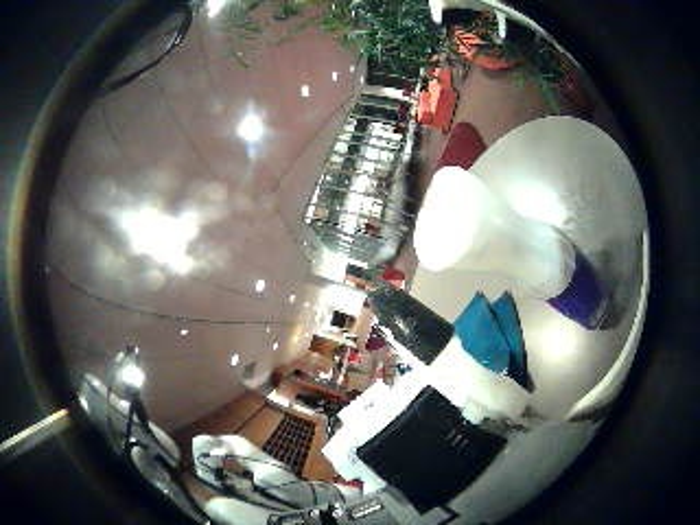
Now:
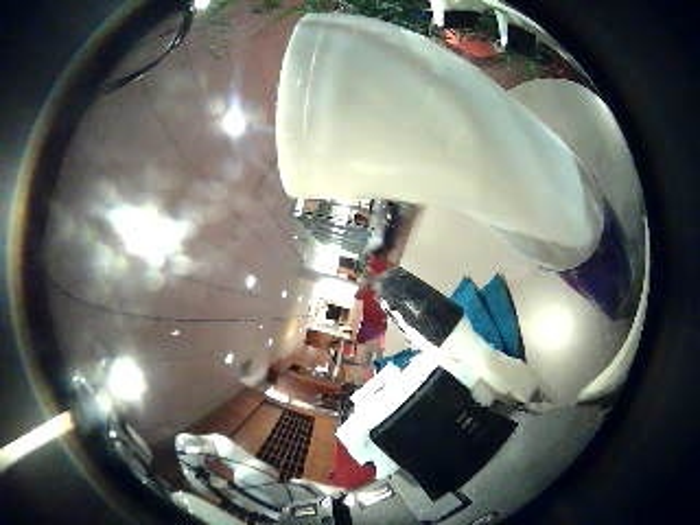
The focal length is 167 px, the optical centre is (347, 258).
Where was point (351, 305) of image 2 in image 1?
[357, 313]
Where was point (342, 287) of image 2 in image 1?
[349, 295]
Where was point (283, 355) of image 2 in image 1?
[287, 360]
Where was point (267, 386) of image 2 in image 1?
[270, 389]
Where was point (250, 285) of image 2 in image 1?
[257, 288]
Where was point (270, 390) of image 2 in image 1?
[271, 394]
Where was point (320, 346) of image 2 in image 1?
[325, 353]
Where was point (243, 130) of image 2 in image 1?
[258, 136]
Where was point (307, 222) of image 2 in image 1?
[317, 228]
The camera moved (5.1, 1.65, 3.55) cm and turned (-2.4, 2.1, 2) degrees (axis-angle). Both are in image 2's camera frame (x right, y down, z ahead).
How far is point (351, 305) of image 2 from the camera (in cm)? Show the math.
Same point in image 1: (357, 313)
Lens distortion: small
Corrected for the turn = (357, 313) rotated by (2.4, -2.1, -2) degrees = (353, 305)
Parallax in x = 353 - 351 = 2 px, too small to triangulate
Depth ~ 553.7 cm
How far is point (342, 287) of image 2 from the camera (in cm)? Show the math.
Same point in image 1: (349, 295)
Lens distortion: small
Corrected for the turn = (349, 295) rotated by (2.4, -2.1, -2) degrees = (344, 288)
Parallax in x = 344 - 342 = 2 px, too small to triangulate
Depth ~ 561.8 cm
